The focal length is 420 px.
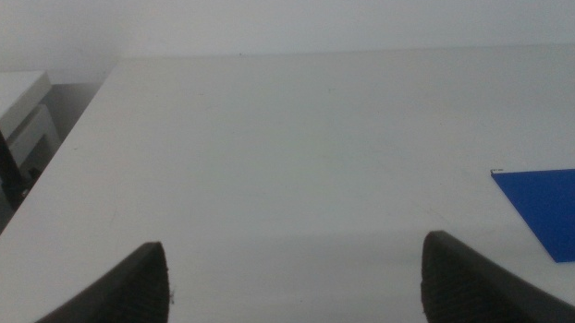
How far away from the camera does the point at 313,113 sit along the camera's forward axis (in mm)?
473

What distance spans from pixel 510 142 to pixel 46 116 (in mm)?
590

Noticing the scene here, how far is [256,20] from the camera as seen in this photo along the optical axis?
59.4 centimetres

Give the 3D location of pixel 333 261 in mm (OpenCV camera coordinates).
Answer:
(32, 70, 291)

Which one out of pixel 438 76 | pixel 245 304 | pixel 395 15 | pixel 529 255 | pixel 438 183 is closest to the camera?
pixel 245 304

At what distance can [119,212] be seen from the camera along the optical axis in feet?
1.111

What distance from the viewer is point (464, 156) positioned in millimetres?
396

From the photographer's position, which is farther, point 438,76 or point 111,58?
point 111,58

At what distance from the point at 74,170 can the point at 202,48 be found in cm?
29.4

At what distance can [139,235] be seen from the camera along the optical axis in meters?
0.316

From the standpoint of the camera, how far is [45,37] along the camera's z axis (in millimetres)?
599

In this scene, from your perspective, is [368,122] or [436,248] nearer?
[436,248]

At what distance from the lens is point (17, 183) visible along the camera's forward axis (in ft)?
1.333

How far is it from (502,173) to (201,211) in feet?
0.860

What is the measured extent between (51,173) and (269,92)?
257 millimetres

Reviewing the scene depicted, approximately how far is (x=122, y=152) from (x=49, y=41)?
309 mm

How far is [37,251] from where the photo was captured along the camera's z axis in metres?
0.306

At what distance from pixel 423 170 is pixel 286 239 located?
0.493 ft

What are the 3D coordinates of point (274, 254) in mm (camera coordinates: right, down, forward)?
(-10, 66, 298)

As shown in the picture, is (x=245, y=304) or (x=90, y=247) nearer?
(x=245, y=304)

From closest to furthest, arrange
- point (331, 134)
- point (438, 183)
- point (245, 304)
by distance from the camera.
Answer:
point (245, 304) → point (438, 183) → point (331, 134)

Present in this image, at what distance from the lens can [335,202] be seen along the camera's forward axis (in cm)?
34.4

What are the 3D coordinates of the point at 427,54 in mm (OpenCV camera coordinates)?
(206, -157, 620)
